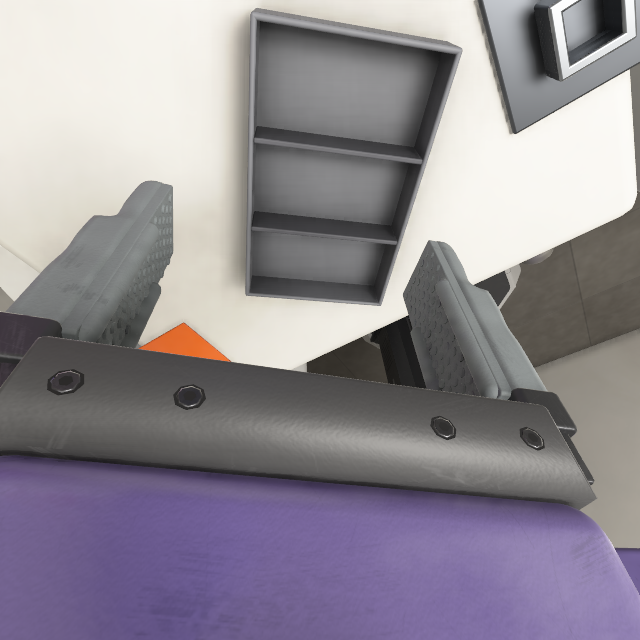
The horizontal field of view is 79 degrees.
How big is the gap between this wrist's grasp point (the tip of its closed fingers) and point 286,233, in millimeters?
97

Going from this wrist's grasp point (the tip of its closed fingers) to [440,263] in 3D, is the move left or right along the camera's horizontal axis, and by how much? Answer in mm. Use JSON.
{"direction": "right", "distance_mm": 50}

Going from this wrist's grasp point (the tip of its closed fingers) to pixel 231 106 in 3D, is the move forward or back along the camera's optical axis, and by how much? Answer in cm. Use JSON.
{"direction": "forward", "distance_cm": 6.5}

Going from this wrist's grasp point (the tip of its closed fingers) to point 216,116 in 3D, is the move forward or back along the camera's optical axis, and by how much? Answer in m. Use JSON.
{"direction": "forward", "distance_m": 0.068}

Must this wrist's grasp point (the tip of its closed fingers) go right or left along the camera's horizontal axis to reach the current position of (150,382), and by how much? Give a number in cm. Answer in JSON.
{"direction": "left", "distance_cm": 1.9}

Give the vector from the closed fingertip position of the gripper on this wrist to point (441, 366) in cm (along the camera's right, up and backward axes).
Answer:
(4.6, -4.4, 2.8)

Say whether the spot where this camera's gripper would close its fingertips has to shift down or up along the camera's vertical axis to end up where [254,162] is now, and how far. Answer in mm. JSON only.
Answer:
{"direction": "up", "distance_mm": 63}

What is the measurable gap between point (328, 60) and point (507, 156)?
0.410ft

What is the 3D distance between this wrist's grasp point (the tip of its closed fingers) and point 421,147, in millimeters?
119

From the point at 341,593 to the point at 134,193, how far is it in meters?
0.122

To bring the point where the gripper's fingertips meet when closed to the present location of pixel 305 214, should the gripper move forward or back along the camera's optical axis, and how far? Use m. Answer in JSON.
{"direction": "forward", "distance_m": 0.108}

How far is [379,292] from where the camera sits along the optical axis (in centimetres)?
28.5

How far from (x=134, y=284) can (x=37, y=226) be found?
0.683 feet

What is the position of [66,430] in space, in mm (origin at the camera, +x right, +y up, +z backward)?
(-34, -15, -52)

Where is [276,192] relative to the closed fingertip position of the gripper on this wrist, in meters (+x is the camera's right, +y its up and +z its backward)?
(-0.020, 0.053, -0.097)

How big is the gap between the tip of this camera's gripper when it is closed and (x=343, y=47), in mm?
122

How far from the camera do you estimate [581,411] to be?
4.842 feet

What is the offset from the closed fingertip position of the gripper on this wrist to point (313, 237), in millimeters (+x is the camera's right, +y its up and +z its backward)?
(3, 29, -120)

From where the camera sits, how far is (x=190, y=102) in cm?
21.4

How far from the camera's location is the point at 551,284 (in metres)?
1.374
